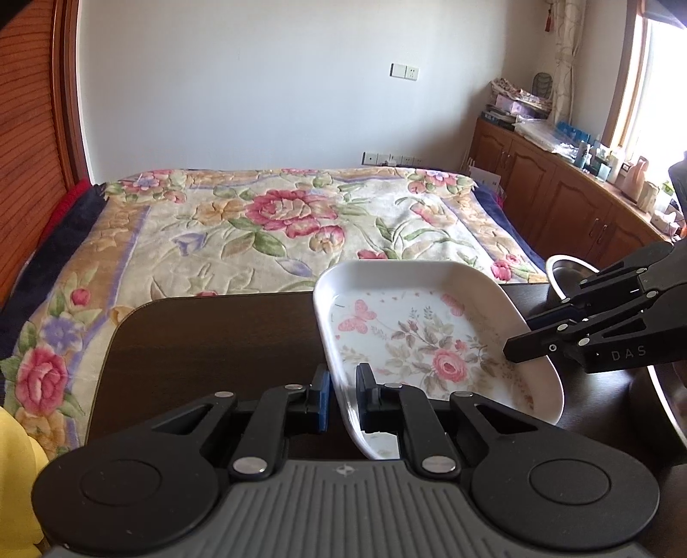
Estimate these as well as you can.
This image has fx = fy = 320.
Query: Which one is more distant from the lens: the spot at 424,56 or the spot at 564,290?
Result: The spot at 424,56
Query: From this vantage point, how far off is the spot at 184,276? Round it.
Result: 0.65 metres
Query: how far past the spot at 129,365 is the spot at 262,85, depth-wise
Round it.
Result: 1.27 metres
Query: I want the depth gap: how far behind the spot at 531,402 is the spot at 246,148? Round it.
Result: 1.53 metres
Query: Length of the straight line joining the spot at 564,290 and the spot at 129,365? Round it.
Result: 0.43 metres
